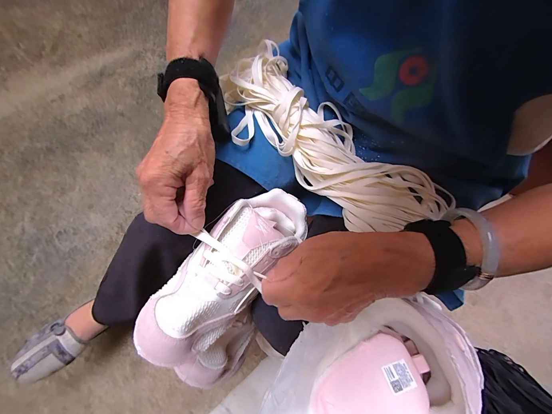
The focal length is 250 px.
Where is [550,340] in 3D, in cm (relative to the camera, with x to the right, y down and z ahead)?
(69.5, 33.8, 63.9)

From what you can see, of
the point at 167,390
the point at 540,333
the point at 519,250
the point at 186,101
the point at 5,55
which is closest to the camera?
the point at 519,250

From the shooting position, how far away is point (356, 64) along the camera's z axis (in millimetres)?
257

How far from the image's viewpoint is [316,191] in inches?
12.85

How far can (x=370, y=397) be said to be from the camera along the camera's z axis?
249 millimetres

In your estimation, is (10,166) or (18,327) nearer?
(18,327)

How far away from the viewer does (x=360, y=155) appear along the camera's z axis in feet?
1.101

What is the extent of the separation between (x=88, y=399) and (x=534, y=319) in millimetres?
1120

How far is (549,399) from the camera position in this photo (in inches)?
18.76

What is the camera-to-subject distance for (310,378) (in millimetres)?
249

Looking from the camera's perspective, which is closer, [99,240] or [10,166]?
[99,240]

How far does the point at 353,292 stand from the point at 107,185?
781 millimetres

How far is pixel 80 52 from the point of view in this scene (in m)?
0.930

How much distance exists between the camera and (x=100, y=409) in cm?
55.6

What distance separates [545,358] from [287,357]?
31.06 inches

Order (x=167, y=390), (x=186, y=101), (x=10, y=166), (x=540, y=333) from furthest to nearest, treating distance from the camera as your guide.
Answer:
(x=10, y=166)
(x=540, y=333)
(x=167, y=390)
(x=186, y=101)

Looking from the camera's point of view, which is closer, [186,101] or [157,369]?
[186,101]

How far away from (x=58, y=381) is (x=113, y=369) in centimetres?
13.1

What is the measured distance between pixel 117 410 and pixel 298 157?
678 millimetres

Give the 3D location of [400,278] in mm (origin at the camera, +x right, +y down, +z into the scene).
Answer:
(96, 55, 194)

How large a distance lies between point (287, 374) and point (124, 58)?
1.109 meters

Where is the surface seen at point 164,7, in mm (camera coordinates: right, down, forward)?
(-450, -805, 1019)

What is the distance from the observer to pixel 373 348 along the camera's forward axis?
267mm
